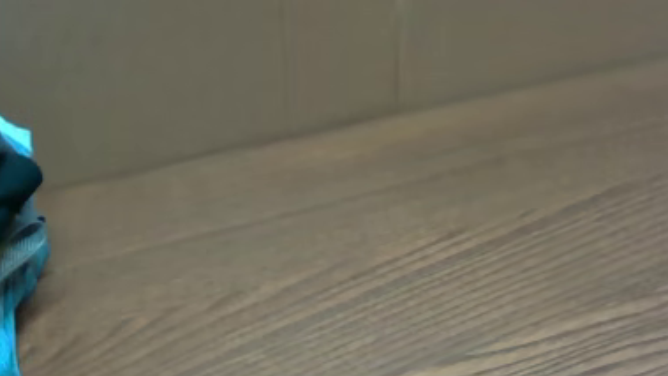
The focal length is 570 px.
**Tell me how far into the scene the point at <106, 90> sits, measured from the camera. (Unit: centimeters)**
55.3 cm, roughly.

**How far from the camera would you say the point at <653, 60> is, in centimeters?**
It's 85.5 cm away.

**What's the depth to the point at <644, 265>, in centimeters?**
Its depth is about 42.6 cm.

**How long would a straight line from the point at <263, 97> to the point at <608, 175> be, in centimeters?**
About 34.7 cm.

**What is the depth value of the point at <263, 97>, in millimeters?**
Depth: 631 mm.

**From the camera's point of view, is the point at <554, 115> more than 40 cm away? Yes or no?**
Yes.

